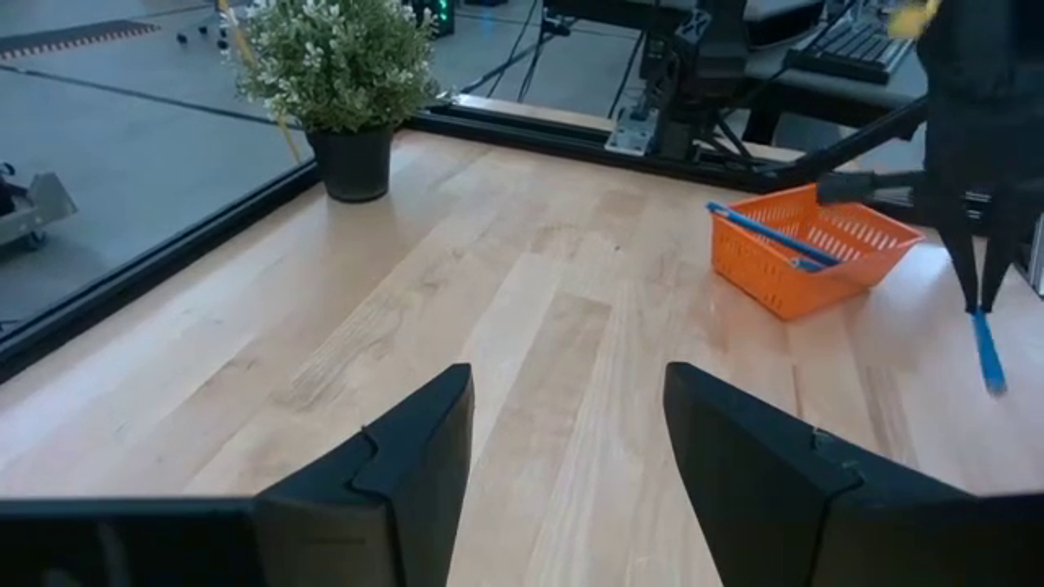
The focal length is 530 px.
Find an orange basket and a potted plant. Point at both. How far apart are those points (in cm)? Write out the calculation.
Orange basket: at (842, 229), depth ≈ 50.0 cm
Potted plant: at (335, 72), depth ≈ 43.1 cm
Gap across the image ≈ 47.4 cm
Depth gap = 50.0 − 43.1 = 6.9 cm
Straight-line distance = √(gap across the image² + depth gap²) = √(47.4² + 6.9²) = 47.9 cm
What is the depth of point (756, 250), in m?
0.432
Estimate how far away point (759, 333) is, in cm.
41.9
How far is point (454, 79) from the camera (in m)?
3.412
